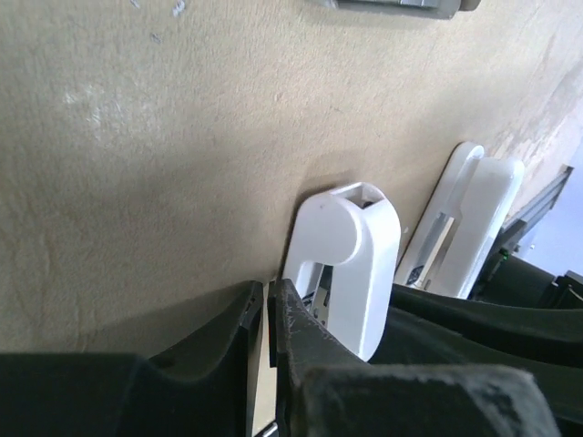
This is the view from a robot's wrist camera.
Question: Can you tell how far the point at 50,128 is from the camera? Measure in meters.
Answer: It's roughly 0.076 meters from the lens.

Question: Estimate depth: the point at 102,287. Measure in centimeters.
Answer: About 10.1 centimeters from the camera.

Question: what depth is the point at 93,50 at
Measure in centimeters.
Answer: 7.5 centimeters from the camera.

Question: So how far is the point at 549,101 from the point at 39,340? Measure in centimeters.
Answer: Looks like 40.9 centimeters.

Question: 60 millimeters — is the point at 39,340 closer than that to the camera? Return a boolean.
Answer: False

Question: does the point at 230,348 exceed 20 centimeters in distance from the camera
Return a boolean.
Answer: False

